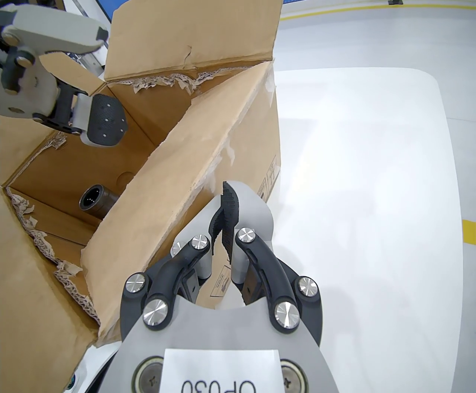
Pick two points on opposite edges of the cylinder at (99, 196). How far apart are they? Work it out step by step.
Physical size ≈ 4.6 cm
Edge pixels: (89, 214), (105, 187)
Size in the image = √((105 − 89)² + (214 − 187)²) = 31 px
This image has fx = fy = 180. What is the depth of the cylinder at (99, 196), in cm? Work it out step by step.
Distance = focal length × physical size ÷ size in the image = 180 × 4.6 ÷ 31 = 26.7 cm
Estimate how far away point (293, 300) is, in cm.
6.1
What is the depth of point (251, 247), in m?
0.079
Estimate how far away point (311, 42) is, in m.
1.567
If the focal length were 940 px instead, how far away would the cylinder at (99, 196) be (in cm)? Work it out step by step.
Distance = focal length × physical size ÷ size in the image = 940 × 4.6 ÷ 31 = 139.5 cm
